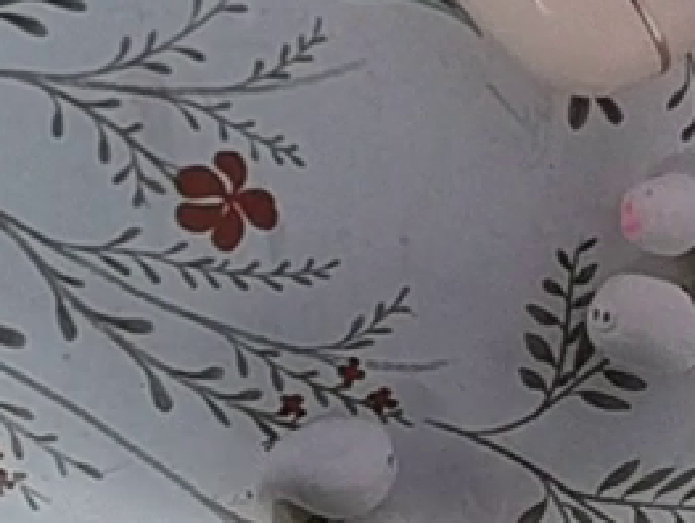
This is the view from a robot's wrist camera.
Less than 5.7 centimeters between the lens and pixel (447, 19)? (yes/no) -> no
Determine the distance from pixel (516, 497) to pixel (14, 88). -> 9.8 centimeters
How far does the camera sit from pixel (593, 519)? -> 13.7 centimeters
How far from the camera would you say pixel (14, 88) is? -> 12.3 centimeters
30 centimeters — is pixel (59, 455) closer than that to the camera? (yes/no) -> yes
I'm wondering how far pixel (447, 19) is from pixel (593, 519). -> 8.0 centimeters
